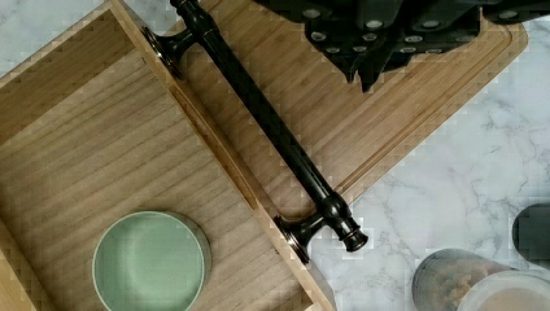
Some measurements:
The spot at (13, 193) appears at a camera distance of 18.2 inches.
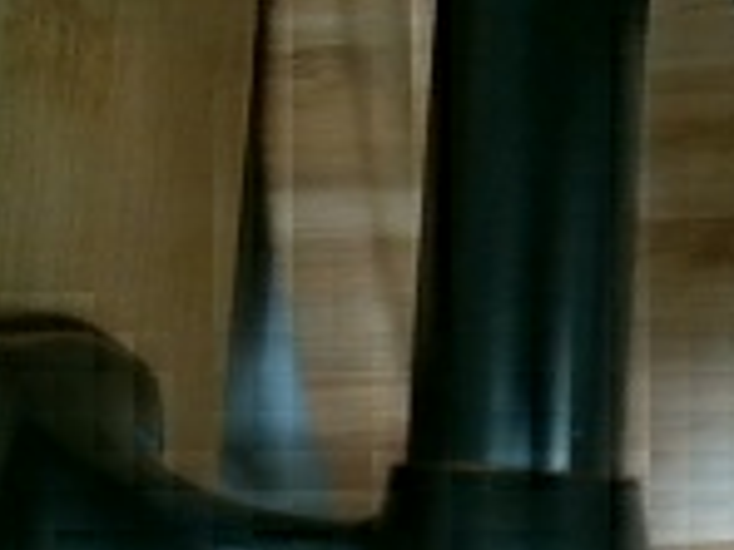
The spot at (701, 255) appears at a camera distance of 8.4 inches.
